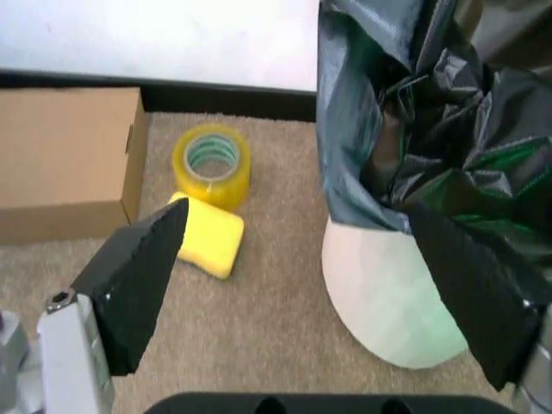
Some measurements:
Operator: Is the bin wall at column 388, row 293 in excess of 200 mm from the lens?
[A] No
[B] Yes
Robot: [B] Yes
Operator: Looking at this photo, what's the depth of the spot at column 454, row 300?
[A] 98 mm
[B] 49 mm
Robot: [A] 98 mm
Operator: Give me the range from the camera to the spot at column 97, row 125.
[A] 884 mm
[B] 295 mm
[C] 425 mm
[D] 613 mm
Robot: [C] 425 mm
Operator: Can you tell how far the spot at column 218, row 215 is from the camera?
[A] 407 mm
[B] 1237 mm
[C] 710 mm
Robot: [A] 407 mm
